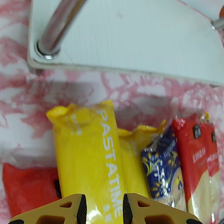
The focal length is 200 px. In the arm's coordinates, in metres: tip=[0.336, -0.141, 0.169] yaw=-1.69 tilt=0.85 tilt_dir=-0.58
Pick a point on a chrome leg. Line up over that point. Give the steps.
Chrome leg: at (68, 6)
Where the gripper would land: (39, 172)
Offset right in the image ~ -0.015 m (as if seen from straight overhead; perspective puts the point's pixel right of the landing spot)
Offset up in the image ~ 0.121 m
Image right, in the arm's axes = (cos(yaw), sin(yaw)) = (cos(-1.69), sin(-1.69)) = (-0.119, -0.993)
Image up, in the arm's axes = (-sin(yaw), cos(yaw)) = (0.993, -0.119)
Move = offset right * image right + offset up * image up = -0.015 * (-0.119, -0.993) + 0.121 * (0.993, -0.119) = (0.122, 0.000) m
Target = tip + move = (0.336, -0.141) + (0.122, 0.000) = (0.458, -0.141) m
Length of the move = sqrt(0.122**2 + 0.000**2) = 0.122 m
Lined up before moving (within 0.02 m)? 0.122 >= 0.02, so no
